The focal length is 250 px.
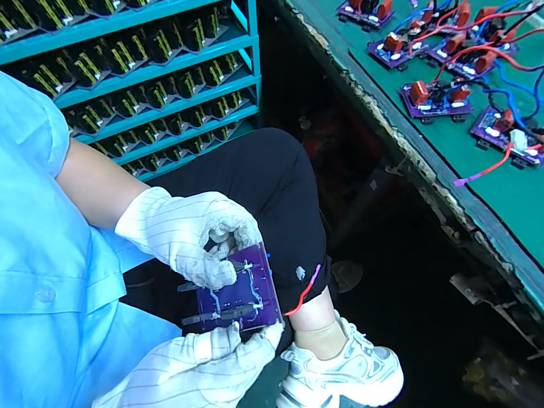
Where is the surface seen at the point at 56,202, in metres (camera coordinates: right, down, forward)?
(-0.197, -0.002, 0.233)

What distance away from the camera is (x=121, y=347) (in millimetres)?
301

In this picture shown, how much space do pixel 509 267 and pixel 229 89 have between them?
763 millimetres

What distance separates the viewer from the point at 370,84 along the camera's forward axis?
428mm

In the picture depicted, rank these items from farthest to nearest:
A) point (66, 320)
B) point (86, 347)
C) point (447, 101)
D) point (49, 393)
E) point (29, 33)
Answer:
point (29, 33) > point (447, 101) > point (86, 347) > point (66, 320) > point (49, 393)

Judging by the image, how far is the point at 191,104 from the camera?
758 millimetres

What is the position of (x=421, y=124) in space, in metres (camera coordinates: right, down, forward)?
(0.226, -0.122, 0.387)

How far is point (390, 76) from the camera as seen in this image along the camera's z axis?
1.422ft

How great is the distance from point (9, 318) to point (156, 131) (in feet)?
2.52

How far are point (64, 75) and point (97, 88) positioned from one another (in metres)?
0.07

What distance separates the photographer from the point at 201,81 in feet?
2.53

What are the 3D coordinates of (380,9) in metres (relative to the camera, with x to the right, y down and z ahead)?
(0.203, -0.363, 0.475)

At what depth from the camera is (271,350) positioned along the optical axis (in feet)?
0.63

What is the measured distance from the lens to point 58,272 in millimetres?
217

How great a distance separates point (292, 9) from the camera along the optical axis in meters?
0.53

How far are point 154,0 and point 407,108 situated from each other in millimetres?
556

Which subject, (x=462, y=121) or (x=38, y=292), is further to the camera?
(x=462, y=121)

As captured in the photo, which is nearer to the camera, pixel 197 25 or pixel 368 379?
pixel 368 379

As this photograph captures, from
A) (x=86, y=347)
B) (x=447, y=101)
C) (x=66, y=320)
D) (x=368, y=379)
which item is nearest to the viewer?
(x=66, y=320)

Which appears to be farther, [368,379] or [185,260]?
[368,379]

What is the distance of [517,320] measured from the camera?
357 millimetres

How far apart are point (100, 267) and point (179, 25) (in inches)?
23.13

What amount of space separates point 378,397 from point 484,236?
33.0 cm
